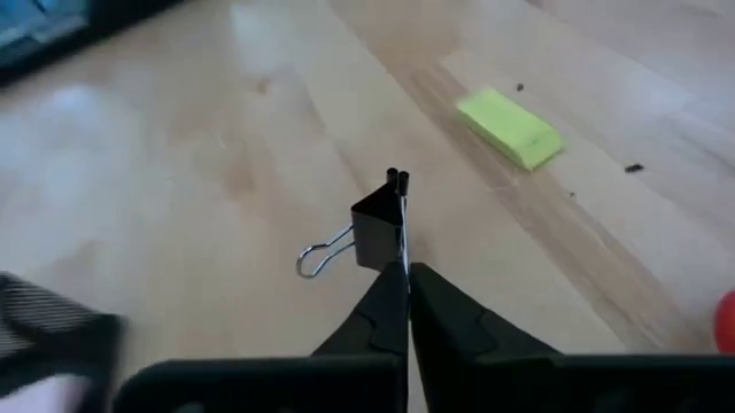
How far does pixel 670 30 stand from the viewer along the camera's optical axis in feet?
0.56

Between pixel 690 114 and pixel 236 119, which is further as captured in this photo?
pixel 236 119

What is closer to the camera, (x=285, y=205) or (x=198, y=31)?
(x=285, y=205)

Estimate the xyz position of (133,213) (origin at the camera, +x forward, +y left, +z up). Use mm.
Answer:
(201, 129, -2)

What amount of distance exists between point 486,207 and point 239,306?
0.11 m

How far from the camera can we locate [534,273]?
0.413ft

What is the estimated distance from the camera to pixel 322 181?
0.18 meters

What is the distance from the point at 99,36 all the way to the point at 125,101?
144 mm

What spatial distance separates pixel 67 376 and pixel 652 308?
0.20m

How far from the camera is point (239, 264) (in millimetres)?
162

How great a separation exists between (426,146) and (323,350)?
12.7cm

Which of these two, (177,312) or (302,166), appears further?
(302,166)

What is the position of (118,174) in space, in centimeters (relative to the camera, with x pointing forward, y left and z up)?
(22.5, 15.4, 2.2)

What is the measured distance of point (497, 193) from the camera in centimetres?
14.7

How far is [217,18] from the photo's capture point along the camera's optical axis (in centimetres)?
31.7

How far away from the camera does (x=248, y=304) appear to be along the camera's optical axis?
0.15 metres

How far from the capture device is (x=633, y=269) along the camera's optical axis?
11.8cm
